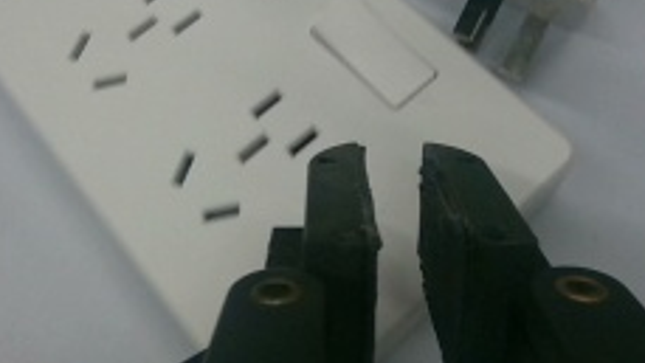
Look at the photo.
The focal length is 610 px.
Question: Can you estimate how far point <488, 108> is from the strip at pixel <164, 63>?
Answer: 7cm

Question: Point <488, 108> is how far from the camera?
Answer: 13cm

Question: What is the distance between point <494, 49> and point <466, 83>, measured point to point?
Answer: 3cm

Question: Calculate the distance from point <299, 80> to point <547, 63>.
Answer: 7cm

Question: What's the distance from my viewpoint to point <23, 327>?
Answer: 15cm

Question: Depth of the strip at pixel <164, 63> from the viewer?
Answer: 14cm

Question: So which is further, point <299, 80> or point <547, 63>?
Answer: point <547, 63>

